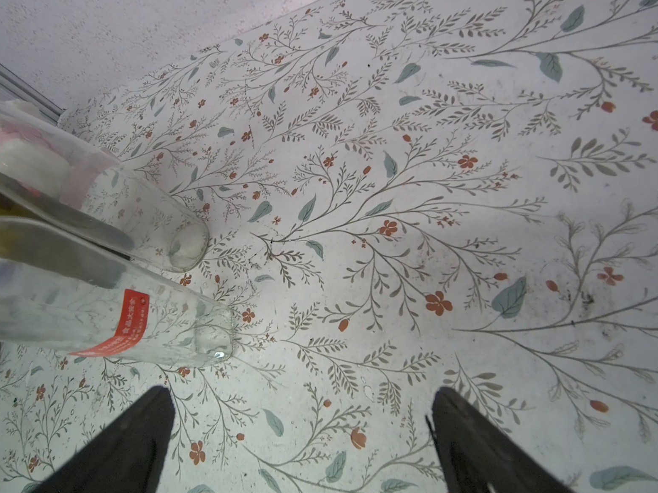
**Find the distance between the red label seen at (127,325) and the camera.**
Close to 18.4 cm.

**Going by depth from the camera, is point (326,431) the nearer one relative to point (97,306)? (yes/no)**
No.

**How far does the camera sit from point (94,106)?**
I'd say 61.5 cm.

**How much distance separates the camera from point (405,404)?**
Close to 22.7 cm.

**Out of point (240,330) and point (517,264), which one is the farther away?**
Point (240,330) is the farther one.

**Please estimate how far the red label seen at (127,325) lies from point (517,264).**
Just about 29.4 cm.

**Depth of point (366,389) from the viewer?**
23.8 cm, roughly.

